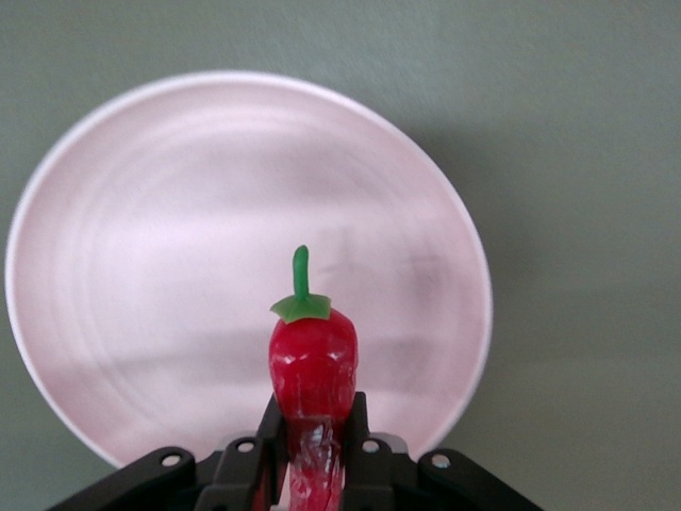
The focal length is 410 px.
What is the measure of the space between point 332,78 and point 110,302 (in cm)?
13.7

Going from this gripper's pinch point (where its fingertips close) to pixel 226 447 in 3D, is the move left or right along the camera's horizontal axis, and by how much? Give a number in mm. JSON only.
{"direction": "left", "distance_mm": 24}

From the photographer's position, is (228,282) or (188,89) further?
(228,282)

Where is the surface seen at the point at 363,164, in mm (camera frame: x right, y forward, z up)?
(8, 162, 38)

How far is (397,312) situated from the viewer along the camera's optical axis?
0.186m

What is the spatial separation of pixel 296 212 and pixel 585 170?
0.412ft

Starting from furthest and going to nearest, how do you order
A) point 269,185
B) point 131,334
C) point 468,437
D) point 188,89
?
1. point 468,437
2. point 131,334
3. point 269,185
4. point 188,89

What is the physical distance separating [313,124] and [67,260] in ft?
0.384

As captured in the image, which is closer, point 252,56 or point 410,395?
point 252,56

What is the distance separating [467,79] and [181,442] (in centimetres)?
20.9

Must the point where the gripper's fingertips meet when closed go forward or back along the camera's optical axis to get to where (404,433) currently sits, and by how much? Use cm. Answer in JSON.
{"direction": "forward", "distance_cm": 3.0}

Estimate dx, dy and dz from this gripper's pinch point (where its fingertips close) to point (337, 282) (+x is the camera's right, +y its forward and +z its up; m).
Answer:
(0.008, 0.019, 0.052)

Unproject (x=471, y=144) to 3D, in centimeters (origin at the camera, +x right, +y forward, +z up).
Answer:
(5.4, 17.2, 4.9)

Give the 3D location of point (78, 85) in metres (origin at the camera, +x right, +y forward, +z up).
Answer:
(-0.106, 0.163, 0.070)

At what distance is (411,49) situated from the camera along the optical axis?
0.526 ft

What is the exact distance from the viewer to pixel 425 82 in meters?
0.164

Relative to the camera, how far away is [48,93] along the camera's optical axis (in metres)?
0.164

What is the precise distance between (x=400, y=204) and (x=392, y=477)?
0.100 m

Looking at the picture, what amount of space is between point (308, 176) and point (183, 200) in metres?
0.053

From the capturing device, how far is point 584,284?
0.634 ft

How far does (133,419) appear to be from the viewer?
19.4 cm

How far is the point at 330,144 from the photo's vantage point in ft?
0.525

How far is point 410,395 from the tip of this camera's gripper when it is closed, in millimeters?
51

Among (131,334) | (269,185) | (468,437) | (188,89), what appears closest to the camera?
(188,89)

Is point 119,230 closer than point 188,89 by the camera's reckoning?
No

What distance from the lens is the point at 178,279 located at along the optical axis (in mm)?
182

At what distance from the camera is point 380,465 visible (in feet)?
0.357
